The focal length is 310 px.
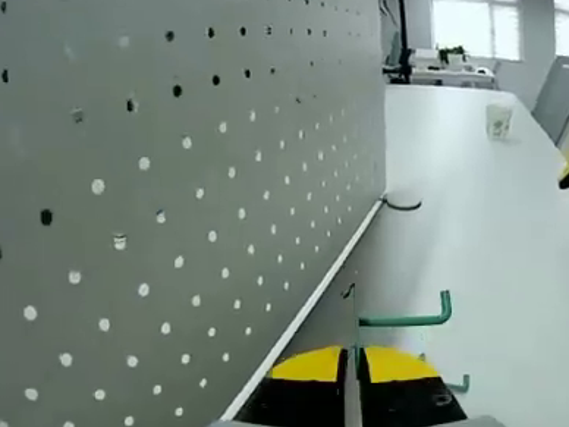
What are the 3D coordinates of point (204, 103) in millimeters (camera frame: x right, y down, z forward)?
(-42, -54, 146)

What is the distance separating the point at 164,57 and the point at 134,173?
52 mm

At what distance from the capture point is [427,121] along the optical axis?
0.84 m

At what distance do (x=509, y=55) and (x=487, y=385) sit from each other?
5815 mm

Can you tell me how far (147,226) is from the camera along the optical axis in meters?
0.13

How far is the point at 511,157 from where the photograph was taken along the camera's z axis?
0.51 meters

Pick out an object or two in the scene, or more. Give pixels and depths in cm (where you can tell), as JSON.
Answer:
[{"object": "green hook assembly", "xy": [405, 320]}, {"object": "white pegboard plate", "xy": [138, 151], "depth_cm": 12.1}, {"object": "white table", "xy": [534, 283], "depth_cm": 22.9}, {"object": "paper cup", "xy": [500, 122], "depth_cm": 59.3}, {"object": "black foot ring", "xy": [412, 207]}]

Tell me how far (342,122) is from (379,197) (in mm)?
171

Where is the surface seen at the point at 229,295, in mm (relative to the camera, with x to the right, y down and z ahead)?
(-35, 50, 184)

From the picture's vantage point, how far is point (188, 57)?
130mm

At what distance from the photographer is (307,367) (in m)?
0.09

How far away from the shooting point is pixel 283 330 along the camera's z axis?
9.60 inches

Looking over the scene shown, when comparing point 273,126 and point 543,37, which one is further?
point 543,37

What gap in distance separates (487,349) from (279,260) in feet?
0.59

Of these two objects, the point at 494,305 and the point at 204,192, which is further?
the point at 494,305

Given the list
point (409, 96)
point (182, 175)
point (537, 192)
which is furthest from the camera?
point (409, 96)

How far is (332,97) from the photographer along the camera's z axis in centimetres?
25.7

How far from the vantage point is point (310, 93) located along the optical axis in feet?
0.74
